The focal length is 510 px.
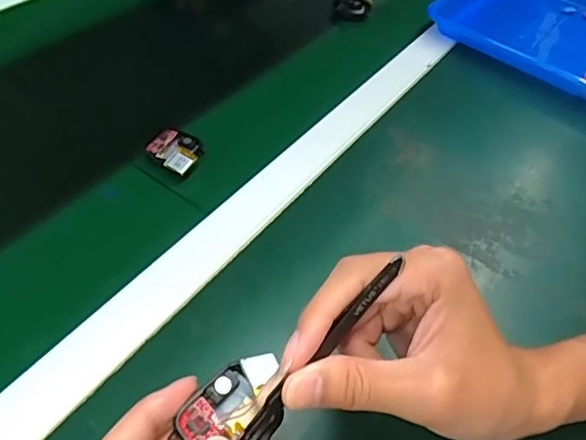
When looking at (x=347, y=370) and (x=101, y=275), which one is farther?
(x=101, y=275)

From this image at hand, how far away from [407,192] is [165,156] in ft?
0.677

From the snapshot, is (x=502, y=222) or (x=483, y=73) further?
(x=483, y=73)

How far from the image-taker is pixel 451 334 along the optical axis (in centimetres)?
23.8

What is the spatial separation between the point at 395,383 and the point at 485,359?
0.151ft

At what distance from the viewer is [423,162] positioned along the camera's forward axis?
0.452 metres

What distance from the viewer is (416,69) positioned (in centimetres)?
53.8

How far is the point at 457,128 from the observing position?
481 mm

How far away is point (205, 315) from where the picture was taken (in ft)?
1.156

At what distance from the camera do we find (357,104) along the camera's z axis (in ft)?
1.650

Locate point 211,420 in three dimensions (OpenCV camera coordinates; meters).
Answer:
(-0.035, 0.086, 0.239)

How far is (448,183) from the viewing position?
1.439 feet

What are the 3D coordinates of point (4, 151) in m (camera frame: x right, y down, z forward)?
(-0.568, -0.139, 1.046)

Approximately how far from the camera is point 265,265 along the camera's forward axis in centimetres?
38.2

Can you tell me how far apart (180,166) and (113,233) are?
0.072 m

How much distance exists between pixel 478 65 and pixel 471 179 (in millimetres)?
185

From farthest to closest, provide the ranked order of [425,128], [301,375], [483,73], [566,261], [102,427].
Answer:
[483,73] > [425,128] > [566,261] > [102,427] > [301,375]

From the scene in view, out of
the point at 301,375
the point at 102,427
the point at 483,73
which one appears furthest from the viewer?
the point at 483,73

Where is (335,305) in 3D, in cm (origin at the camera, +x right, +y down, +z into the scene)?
(1.9, 3.6, 22.8)

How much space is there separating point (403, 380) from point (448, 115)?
33.5cm

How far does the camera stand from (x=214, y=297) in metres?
0.360

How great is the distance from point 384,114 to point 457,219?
0.426 feet

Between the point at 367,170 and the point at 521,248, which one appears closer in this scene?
the point at 521,248
